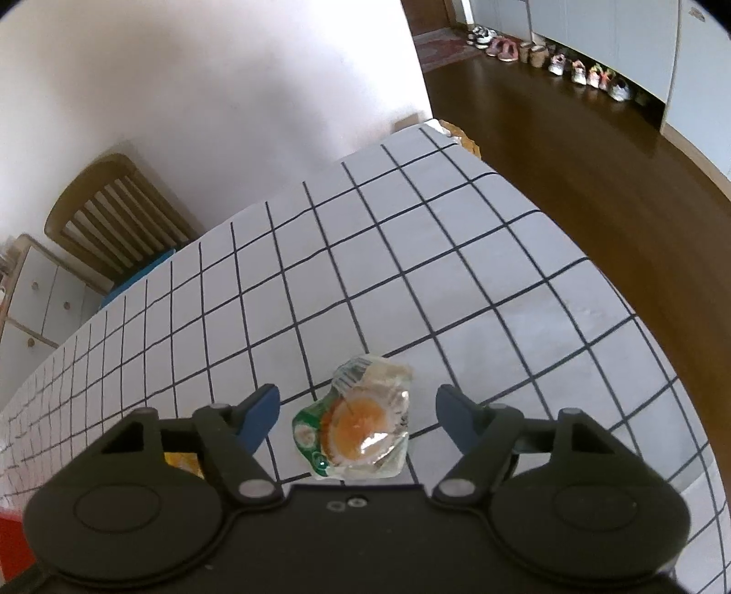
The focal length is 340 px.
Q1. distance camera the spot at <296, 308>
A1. Around 22.0 cm

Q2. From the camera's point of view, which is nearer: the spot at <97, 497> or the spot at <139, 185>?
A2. The spot at <97, 497>

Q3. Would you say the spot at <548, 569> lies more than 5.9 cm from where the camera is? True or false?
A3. False

